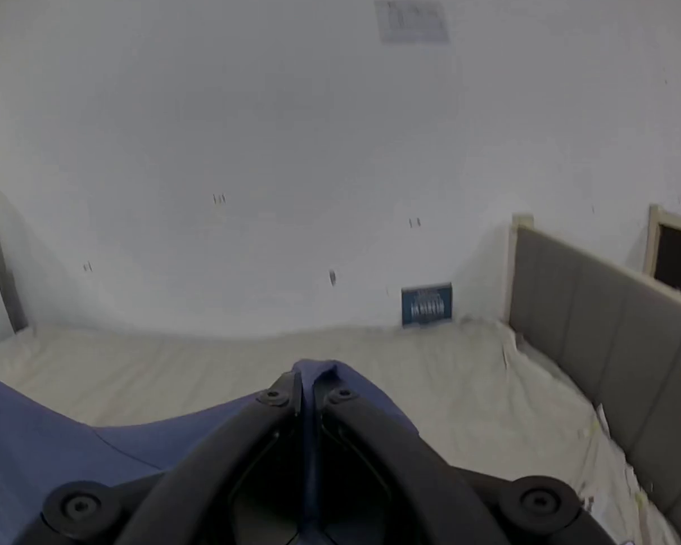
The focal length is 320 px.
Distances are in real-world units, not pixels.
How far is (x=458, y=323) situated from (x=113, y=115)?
4.526 feet

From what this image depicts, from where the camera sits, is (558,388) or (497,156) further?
(497,156)

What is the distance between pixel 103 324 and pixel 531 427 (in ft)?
4.840

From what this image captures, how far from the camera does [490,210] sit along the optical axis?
0.966 m

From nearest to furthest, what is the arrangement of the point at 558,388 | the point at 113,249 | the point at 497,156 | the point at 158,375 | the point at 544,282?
the point at 558,388 < the point at 544,282 < the point at 158,375 < the point at 497,156 < the point at 113,249

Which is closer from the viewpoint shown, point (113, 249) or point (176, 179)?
point (176, 179)

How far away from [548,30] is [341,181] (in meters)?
0.956

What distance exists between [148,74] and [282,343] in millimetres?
1004

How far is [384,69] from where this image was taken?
822 mm

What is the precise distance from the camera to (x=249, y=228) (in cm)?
97.2

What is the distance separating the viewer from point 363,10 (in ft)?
2.474

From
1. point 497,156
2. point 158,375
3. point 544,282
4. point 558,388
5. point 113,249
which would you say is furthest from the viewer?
point 113,249

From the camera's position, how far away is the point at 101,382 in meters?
0.734

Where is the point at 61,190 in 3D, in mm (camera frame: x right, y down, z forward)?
(-1102, -295, 905)

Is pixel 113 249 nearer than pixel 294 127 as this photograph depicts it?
No

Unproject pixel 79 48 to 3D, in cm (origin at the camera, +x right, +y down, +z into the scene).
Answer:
(-97.9, -82.3, 71.4)

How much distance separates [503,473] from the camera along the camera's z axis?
45.6cm

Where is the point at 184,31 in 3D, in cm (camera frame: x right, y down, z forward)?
(-49.8, -77.4, 74.5)

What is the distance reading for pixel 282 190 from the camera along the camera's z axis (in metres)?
0.937

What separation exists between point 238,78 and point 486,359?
1073 millimetres

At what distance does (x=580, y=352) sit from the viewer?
57.2 cm

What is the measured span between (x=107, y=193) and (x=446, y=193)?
1173 mm

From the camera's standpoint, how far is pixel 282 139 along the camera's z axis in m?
0.886
